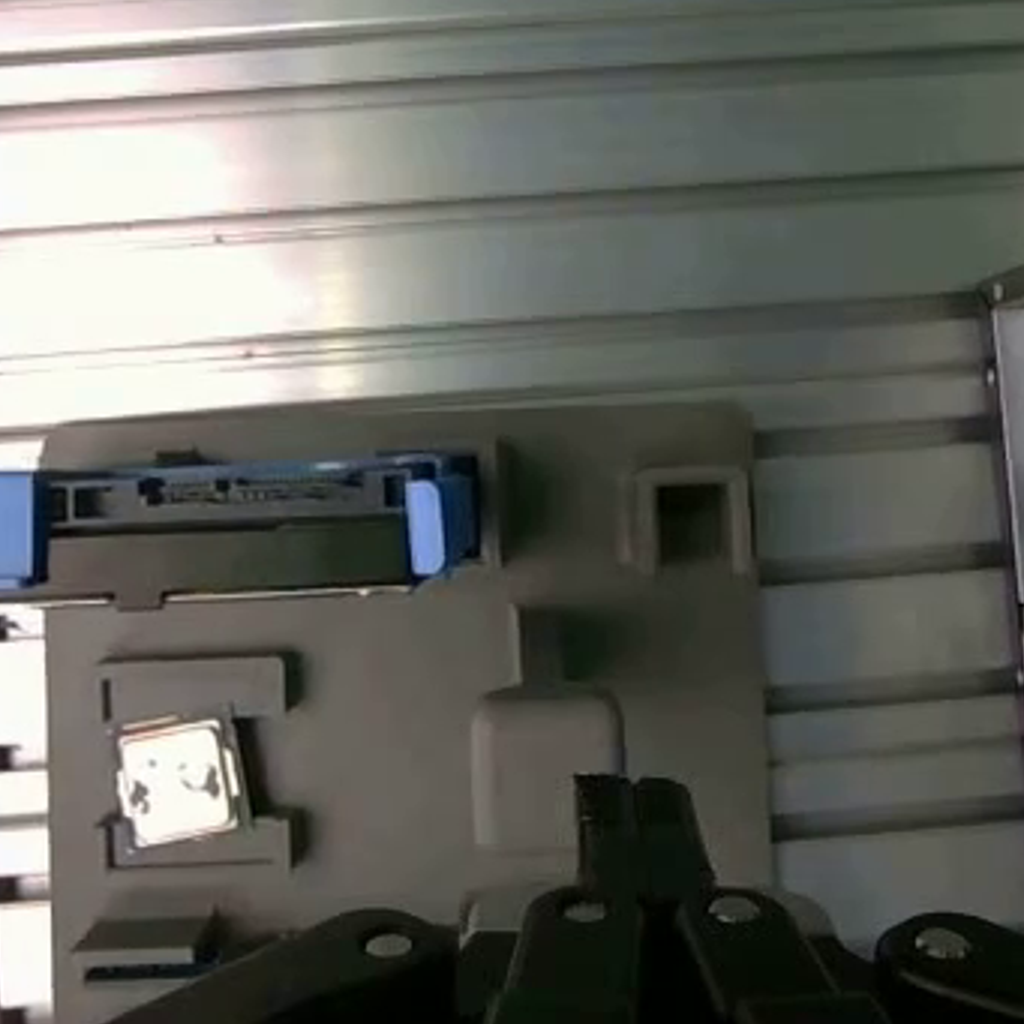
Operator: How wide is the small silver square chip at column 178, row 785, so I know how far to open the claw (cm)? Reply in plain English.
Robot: The width across the small silver square chip at column 178, row 785 works out to 3.5 cm.
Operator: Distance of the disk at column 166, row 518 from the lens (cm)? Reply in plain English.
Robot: In camera coordinates, the disk at column 166, row 518 has a depth of 21.4 cm.
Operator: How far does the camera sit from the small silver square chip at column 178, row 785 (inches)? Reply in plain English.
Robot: The small silver square chip at column 178, row 785 is at a depth of 13.5 in.
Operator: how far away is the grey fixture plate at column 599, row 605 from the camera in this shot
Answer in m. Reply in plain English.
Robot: The distance between the lens and the grey fixture plate at column 599, row 605 is 0.363 m.
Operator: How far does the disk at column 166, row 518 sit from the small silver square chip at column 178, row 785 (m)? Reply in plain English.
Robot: As the crow flies, the small silver square chip at column 178, row 785 to the disk at column 166, row 518 is 0.164 m.
